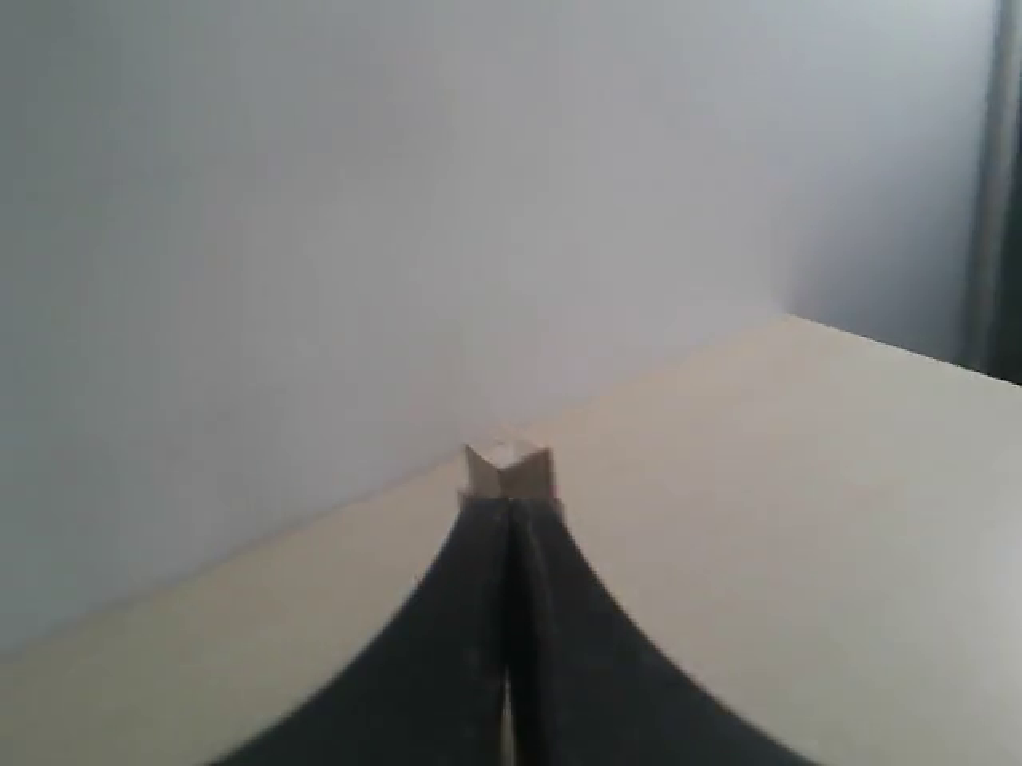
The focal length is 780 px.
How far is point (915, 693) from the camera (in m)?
0.558
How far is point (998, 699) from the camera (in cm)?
54.5
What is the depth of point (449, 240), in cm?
81.2
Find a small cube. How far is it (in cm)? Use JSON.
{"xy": [508, 469], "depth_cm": 46.3}
